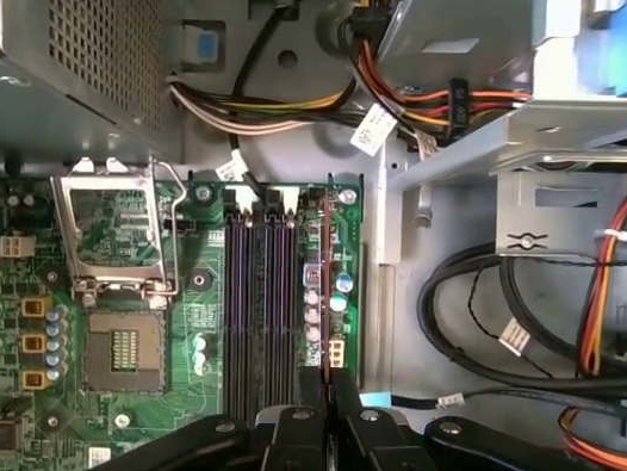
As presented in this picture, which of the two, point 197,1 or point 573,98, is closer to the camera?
point 573,98

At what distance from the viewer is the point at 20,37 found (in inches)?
3.86

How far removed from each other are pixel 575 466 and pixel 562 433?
19.1 centimetres

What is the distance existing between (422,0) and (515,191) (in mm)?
89

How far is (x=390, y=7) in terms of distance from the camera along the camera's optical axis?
173 mm

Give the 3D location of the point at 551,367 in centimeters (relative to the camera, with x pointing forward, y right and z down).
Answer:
(25.2, 12.7, 7.1)

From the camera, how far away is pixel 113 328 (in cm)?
23.2

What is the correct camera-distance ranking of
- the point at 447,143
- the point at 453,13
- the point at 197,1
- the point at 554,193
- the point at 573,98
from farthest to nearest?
1. the point at 197,1
2. the point at 447,143
3. the point at 554,193
4. the point at 453,13
5. the point at 573,98

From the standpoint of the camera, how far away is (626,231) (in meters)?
0.19

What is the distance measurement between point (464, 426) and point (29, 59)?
129mm

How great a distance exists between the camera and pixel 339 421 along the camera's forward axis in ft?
0.41

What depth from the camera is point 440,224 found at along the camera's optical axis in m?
0.26

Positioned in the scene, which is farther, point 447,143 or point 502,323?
point 502,323

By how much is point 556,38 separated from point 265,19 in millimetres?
185

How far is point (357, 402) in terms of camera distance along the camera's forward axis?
13.0cm

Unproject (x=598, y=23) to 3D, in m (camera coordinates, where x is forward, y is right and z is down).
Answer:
(0.092, 0.054, -0.040)

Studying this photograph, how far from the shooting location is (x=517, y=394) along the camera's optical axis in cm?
23.2

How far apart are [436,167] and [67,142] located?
0.14 m

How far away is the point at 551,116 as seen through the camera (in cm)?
10.4

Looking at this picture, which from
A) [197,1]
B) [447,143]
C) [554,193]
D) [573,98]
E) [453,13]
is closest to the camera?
[573,98]

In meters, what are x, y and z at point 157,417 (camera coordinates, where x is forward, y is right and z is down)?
(0.235, -0.080, 0.094)

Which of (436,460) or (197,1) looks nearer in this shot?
(436,460)

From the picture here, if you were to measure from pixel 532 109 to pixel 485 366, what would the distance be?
0.571 feet
